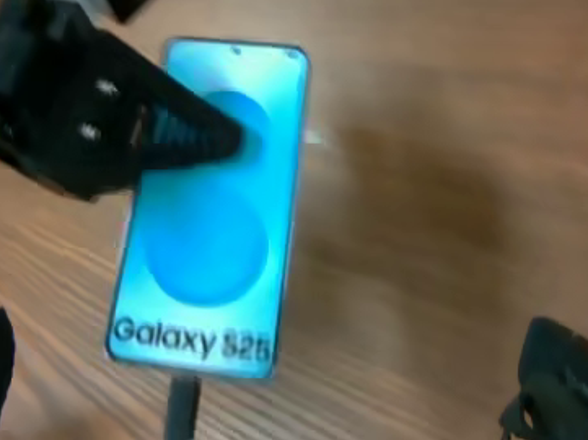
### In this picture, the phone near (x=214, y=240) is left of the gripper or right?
left

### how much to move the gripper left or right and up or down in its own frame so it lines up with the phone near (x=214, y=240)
left 0.022 m; down 0.053 m

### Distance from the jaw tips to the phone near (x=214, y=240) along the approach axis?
approx. 0.110 m

